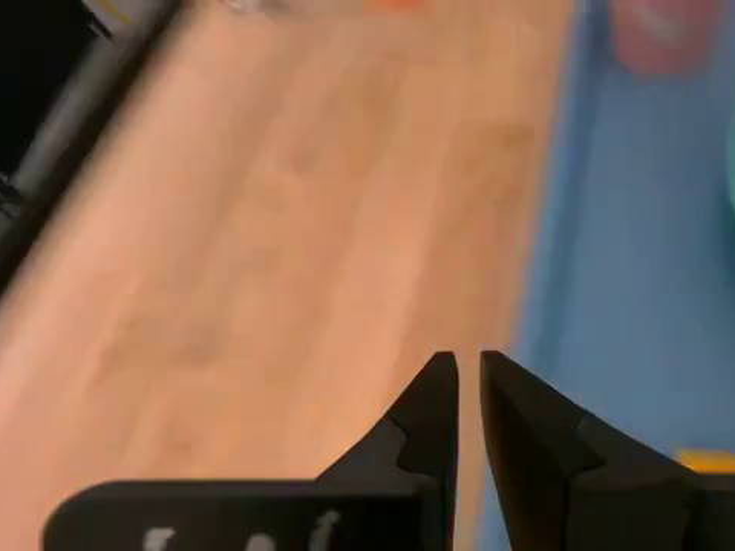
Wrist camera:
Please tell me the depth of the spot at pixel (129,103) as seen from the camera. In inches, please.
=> 17.1
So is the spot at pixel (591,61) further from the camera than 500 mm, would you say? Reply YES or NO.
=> NO.
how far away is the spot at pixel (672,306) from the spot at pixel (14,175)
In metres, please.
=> 2.431
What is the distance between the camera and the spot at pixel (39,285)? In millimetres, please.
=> 364
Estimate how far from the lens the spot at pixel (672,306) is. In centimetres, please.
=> 21.2
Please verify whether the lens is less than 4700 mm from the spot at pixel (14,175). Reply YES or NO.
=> YES.
